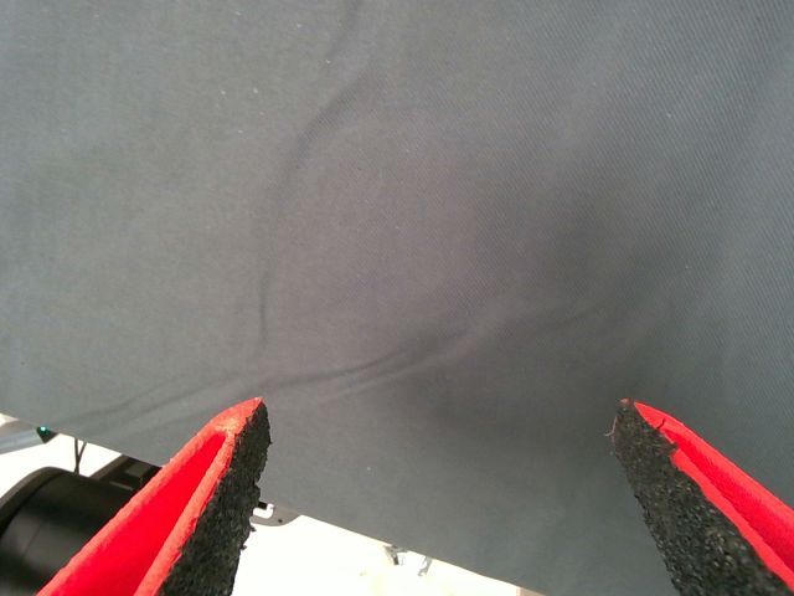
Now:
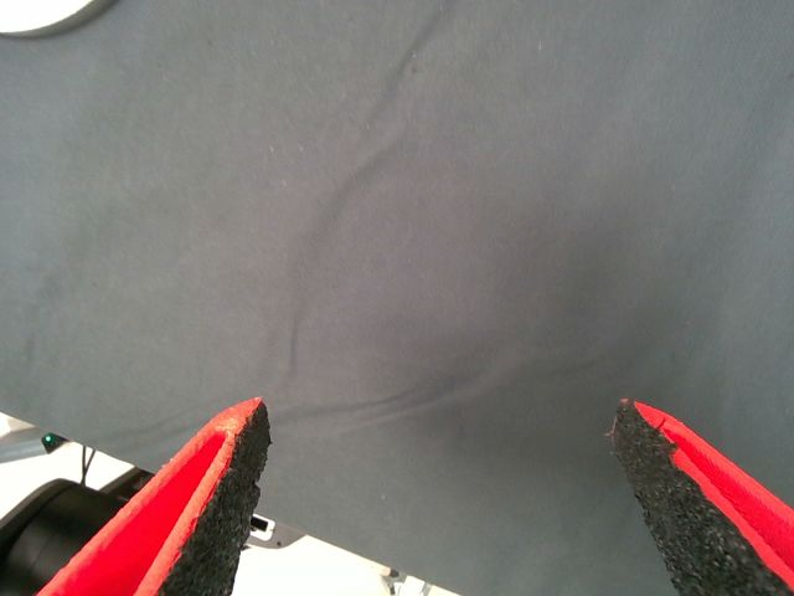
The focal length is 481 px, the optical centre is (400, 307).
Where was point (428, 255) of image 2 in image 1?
[402, 204]
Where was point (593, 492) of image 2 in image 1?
[589, 452]
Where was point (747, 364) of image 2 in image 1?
[750, 309]
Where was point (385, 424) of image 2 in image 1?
[366, 391]
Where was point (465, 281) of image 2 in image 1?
[444, 231]
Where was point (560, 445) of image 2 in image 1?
[553, 404]
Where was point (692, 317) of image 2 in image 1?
[691, 260]
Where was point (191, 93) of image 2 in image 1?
[128, 31]
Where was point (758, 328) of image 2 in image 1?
[762, 269]
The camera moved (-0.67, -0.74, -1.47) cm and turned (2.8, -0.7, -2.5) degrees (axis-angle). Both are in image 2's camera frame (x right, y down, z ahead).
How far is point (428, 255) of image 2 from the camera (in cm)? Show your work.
Match in image 1: (402, 204)
Lens distortion: small
Corrected for the turn = (402, 204) rotated by (-2.8, 0.7, 2.5) degrees = (412, 229)
Parallax in y = 229 - 255 = -26 px
Pixels from centre = 229 - 307 = -78 px
Depth = (focal length * move down - pixels from centre * move ahead) / parallax = (481 * (-0.74) - (-78) * (-1.47)) / (-26) = (-355.94 - 114.66) / (-26) = -470.6 / (-26) = 18.1 cm
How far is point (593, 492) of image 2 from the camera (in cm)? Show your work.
Match in image 1: (589, 452)
Lens distortion: small
Corrected for the turn = (589, 452) rotated by (-2.8, 0.7, 2.5) degrees = (592, 487)
Parallax in y = 487 - 492 = -5 px, too small to triangulate
Estimated depth: about 20.4 cm
